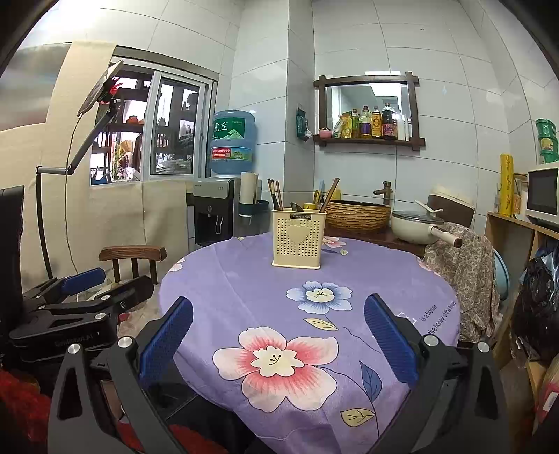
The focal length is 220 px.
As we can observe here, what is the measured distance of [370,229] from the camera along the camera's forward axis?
1.02m

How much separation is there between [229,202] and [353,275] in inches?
30.88

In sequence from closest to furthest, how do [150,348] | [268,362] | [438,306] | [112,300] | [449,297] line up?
1. [150,348]
2. [112,300]
3. [268,362]
4. [438,306]
5. [449,297]

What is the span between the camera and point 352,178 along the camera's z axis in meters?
1.39

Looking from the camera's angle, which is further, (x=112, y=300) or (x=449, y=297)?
(x=449, y=297)

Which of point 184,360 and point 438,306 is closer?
point 184,360

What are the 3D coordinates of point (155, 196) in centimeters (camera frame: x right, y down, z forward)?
(-70.0, -22.5, 105.8)

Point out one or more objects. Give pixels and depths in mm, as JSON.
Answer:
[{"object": "woven basket", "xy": [356, 213], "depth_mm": 995}]

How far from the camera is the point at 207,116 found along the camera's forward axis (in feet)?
4.09

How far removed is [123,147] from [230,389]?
134.2 cm

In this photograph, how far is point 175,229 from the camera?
47.44 inches

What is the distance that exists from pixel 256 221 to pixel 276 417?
1207 millimetres

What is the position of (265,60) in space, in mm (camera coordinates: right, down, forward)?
(-96, -1206, 1111)

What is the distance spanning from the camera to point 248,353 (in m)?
0.26

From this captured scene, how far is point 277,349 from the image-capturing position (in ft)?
0.90

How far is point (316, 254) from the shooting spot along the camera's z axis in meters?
0.58

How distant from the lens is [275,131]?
3.896 ft

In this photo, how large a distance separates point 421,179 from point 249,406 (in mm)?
1440
